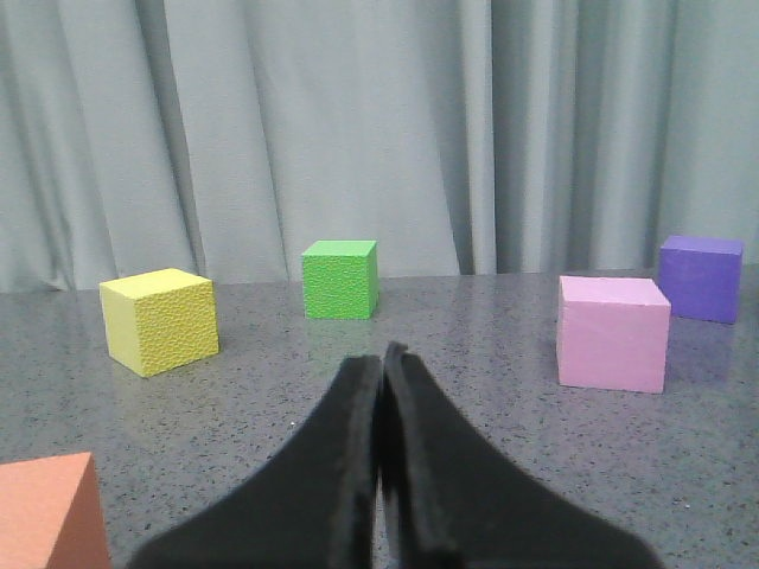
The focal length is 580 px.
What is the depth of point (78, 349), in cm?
47.6
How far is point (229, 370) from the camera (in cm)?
42.5
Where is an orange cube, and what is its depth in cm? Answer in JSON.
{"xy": [49, 515], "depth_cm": 18.0}
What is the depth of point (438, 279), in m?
0.647
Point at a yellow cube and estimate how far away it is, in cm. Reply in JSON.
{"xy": [158, 320], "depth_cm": 41.7}
